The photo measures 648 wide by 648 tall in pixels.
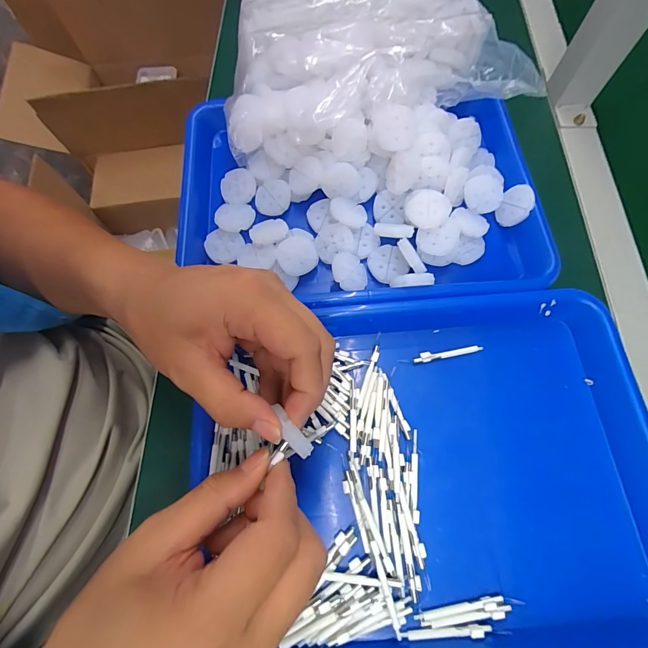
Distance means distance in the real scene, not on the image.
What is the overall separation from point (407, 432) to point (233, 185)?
0.927 ft

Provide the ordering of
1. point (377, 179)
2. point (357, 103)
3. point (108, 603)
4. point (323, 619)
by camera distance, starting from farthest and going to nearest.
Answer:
point (377, 179), point (357, 103), point (323, 619), point (108, 603)

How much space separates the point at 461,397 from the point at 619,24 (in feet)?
1.271

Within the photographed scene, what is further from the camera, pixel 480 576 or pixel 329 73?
pixel 329 73

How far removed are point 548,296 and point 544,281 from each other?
0.56 inches

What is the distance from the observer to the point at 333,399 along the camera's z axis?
281mm

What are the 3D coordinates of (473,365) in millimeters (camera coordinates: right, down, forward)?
(127, 35, 299)

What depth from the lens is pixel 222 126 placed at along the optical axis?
385 mm

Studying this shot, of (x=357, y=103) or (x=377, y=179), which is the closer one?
(x=357, y=103)

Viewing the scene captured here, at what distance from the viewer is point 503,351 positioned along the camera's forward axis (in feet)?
0.981

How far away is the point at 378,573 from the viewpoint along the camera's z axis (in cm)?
23.8

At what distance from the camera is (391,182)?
0.335 m

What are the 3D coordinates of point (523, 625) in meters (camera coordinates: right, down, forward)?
(0.129, 0.195, 0.229)

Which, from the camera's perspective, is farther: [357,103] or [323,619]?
[357,103]

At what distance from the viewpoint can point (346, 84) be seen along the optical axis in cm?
30.2

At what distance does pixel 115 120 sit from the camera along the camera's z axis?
846 mm

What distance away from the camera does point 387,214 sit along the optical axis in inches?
13.41

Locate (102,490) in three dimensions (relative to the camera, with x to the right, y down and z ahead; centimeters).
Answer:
(-19.0, 14.3, 30.5)

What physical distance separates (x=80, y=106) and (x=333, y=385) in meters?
0.951

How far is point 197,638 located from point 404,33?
0.406 meters

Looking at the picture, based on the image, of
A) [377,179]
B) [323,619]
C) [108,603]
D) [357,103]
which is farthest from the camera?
[377,179]

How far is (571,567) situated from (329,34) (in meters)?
0.456

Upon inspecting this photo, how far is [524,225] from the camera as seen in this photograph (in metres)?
0.331
